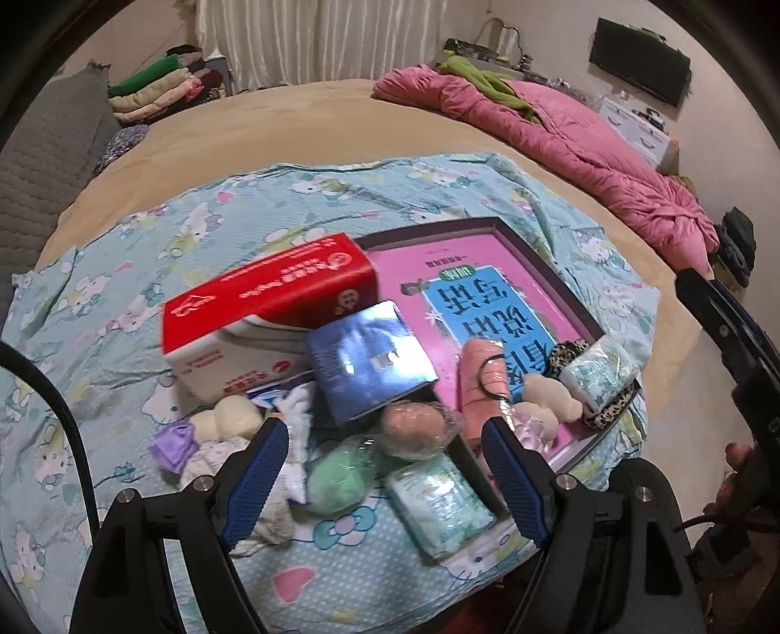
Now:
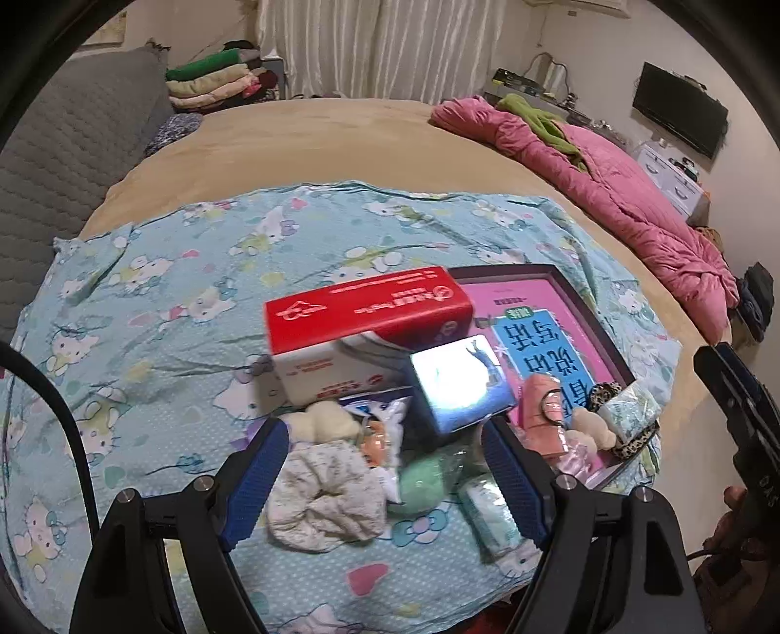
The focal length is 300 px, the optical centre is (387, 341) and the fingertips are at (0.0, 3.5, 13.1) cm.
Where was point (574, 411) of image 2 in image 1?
[526, 379]
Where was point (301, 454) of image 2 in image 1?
[202, 454]
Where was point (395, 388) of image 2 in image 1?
[300, 374]
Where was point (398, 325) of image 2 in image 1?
[284, 304]
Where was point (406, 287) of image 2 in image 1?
[299, 261]
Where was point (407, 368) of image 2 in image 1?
[307, 350]
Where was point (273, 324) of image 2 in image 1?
[167, 323]
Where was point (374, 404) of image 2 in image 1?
[279, 394]
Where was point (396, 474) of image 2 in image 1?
[302, 470]
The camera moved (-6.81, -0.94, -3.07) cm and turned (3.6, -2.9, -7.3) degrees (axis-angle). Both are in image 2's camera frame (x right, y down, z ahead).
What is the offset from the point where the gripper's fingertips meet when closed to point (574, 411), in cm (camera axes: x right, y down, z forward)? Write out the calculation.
Same point in image 1: (526, 379)
Lens distortion: too large to triangulate
Depth: about 26.3 cm
Right of the camera: about 19.5 cm
Down from the camera: about 7.4 cm
Offset = (right, down, depth) - fingertips = (19.5, 7.4, 26.3) - (0.0, 3.5, 13.1) = (19.5, 3.9, 13.2) cm
Is that point where the fingertips would close? no
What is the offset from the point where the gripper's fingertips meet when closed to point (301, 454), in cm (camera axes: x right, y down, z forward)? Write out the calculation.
Same point in image 1: (202, 454)
Lens distortion: too large to triangulate
Depth: about 20.4 cm
Right of the camera: about -6.4 cm
Down from the camera: about 8.4 cm
Offset = (right, down, depth) - fingertips = (-6.4, 8.4, 20.4) - (0.0, 3.5, 13.1) = (-6.4, 4.9, 7.3) cm
Is that point where the fingertips would close? no
